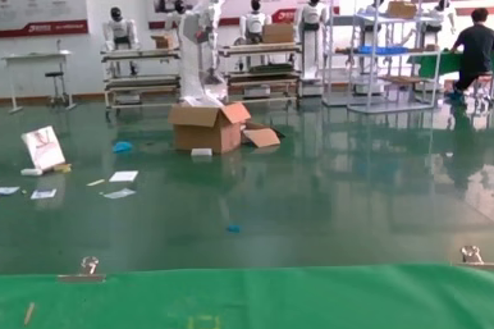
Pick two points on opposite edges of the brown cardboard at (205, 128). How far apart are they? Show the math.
Physical size: about 58.2 cm
Edge pixels: (175, 130), (240, 127)
Apparent size = sqrt((240 - 175)^2 + (130 - 127)^2) = 65 px
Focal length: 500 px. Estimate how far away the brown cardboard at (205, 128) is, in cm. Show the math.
Depth = focal length * physical size / apparent size = 500 * 58.2 / 65 = 447.7 cm
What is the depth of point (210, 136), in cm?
437.4
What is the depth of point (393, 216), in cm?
322.4
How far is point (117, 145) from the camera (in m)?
5.015
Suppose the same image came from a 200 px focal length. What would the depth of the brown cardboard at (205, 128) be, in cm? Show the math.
Depth = focal length * physical size / apparent size = 200 * 58.2 / 65 = 179.1 cm
